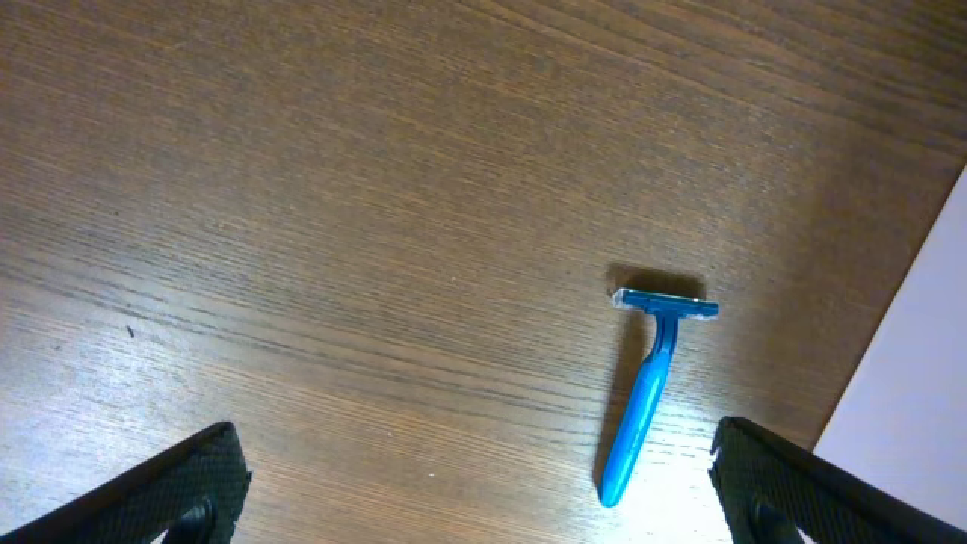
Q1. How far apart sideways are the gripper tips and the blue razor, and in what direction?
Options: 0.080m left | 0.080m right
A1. 0.080m right

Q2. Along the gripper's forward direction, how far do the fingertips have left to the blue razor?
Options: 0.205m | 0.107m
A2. 0.107m

